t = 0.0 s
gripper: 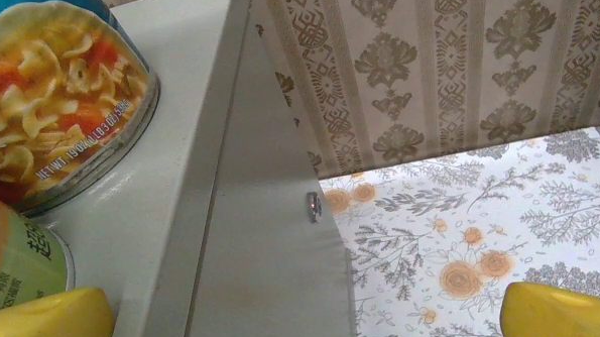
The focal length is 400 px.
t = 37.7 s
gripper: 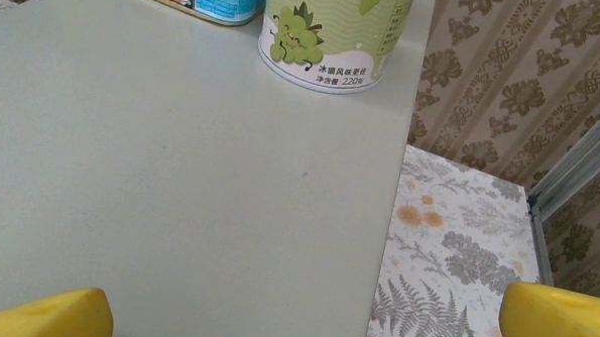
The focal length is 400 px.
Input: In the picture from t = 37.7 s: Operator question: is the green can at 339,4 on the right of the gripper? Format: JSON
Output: {"result": true}
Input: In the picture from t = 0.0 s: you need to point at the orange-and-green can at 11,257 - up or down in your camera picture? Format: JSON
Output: {"result": "up"}
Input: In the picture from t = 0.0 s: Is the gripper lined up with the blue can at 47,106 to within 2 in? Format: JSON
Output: {"result": false}
